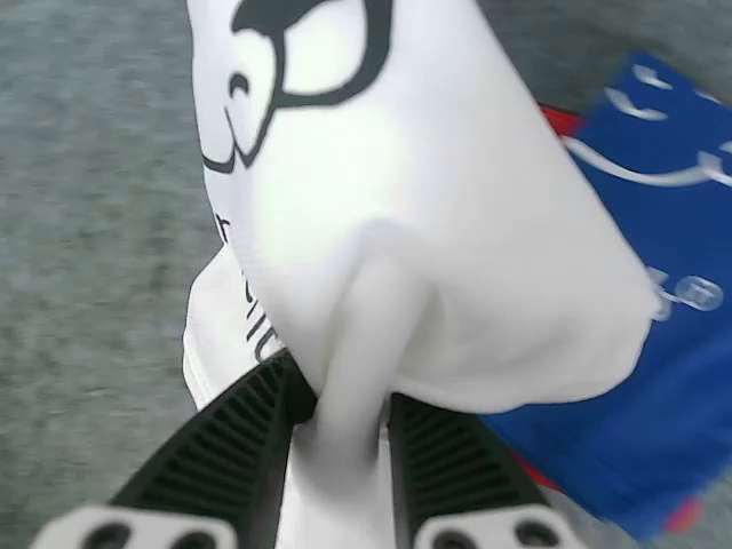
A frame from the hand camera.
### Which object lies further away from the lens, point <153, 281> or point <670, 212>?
point <153, 281>

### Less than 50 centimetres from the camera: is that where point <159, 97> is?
Yes

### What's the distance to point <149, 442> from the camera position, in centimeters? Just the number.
28

